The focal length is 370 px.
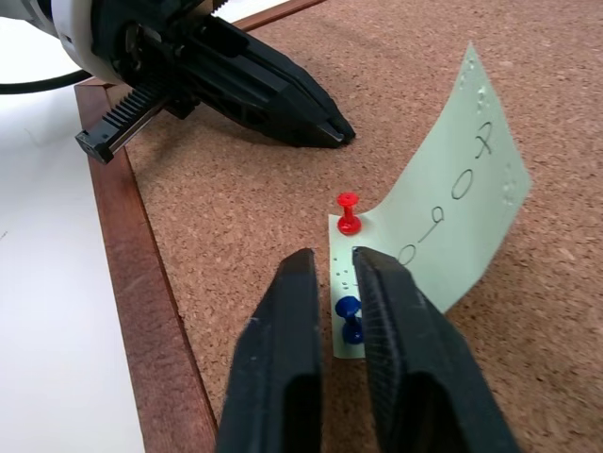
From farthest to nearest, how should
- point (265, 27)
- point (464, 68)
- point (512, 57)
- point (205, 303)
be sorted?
1. point (265, 27)
2. point (512, 57)
3. point (205, 303)
4. point (464, 68)

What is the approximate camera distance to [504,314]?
99 millimetres

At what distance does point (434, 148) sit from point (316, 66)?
124mm

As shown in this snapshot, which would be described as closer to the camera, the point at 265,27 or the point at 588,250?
the point at 588,250

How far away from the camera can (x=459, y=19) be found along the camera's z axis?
20.8 centimetres

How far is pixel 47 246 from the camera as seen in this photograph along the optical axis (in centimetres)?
15.2

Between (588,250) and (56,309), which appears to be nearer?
(588,250)

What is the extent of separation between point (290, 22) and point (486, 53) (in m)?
0.128

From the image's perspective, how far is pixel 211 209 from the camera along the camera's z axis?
0.145 metres

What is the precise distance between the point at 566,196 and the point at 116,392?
15.4cm

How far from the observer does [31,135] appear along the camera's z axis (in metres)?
0.214

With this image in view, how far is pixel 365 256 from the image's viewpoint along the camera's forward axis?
96mm

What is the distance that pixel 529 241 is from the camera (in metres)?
0.112

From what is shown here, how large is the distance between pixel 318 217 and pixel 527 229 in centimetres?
6.6

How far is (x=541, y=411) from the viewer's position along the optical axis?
8.4 centimetres

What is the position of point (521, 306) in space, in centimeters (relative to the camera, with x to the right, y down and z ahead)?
(6.1, 2.2, 10.0)

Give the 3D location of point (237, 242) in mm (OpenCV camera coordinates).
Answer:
(-21, 6, 132)

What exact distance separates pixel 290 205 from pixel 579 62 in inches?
5.74

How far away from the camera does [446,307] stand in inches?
3.54

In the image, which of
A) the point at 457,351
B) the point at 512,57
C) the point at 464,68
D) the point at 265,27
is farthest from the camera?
the point at 265,27

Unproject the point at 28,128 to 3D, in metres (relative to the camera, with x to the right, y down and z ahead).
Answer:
(-0.161, -0.058, 0.220)

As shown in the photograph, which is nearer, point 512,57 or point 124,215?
point 124,215

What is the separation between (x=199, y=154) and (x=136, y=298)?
0.074m
